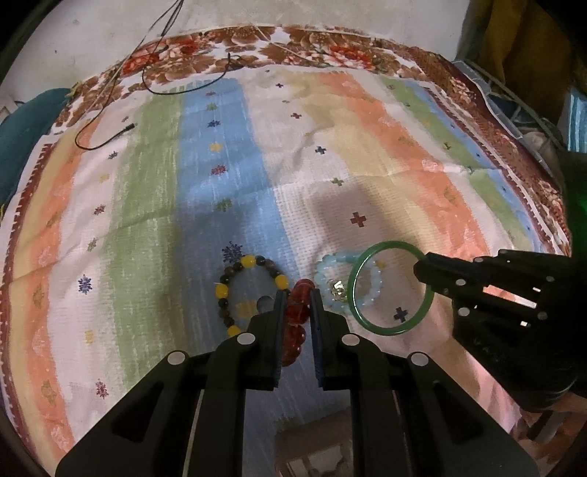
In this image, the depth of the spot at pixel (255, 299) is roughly twenty centimetres.
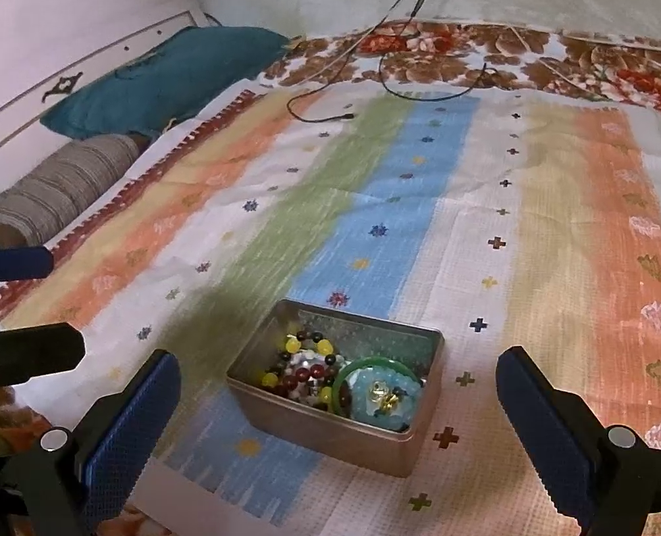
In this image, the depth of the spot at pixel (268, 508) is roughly twenty-six centimetres.
